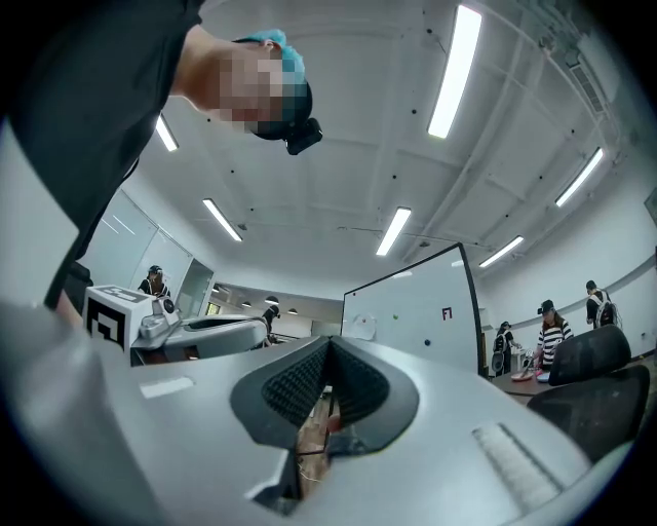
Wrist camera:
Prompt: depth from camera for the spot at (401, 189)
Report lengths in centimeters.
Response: Estimated at 250.0cm.

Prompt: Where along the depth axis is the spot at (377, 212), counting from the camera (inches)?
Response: Close to 122.1in.

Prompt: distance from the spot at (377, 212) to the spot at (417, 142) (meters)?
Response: It's about 1.566m.

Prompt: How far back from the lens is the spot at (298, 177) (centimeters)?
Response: Around 262.8cm.

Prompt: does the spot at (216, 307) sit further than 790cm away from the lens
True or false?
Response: False.

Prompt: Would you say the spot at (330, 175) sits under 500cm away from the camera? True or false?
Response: True.

